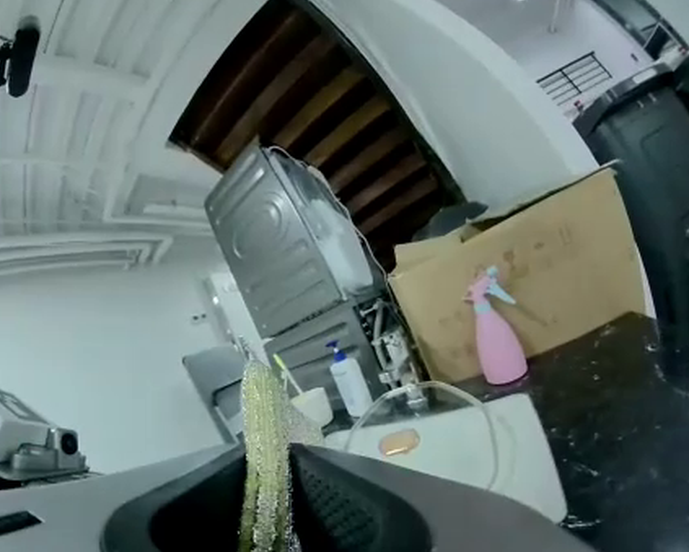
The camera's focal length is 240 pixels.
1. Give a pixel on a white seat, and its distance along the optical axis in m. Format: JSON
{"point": null, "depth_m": null}
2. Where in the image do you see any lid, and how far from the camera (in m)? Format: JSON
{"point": [430, 424], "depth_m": 0.45}
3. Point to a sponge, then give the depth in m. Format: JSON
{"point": [263, 521], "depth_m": 0.06}
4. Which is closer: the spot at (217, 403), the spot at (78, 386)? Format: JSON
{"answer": "spot at (78, 386)"}
